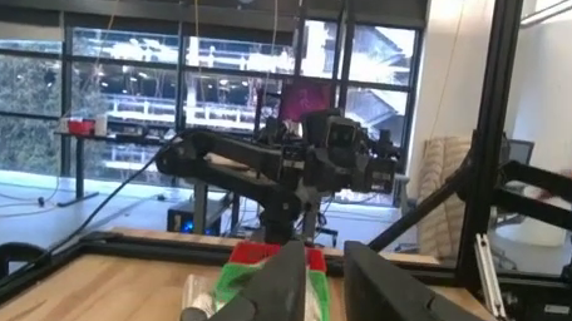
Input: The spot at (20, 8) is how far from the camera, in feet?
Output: Approx. 14.5 ft
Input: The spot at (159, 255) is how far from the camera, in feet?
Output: Approx. 2.5 ft
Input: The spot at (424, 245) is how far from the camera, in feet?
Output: Approx. 9.8 ft
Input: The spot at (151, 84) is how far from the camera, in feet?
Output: Approx. 14.6 ft
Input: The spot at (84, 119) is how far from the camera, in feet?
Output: Approx. 13.8 ft
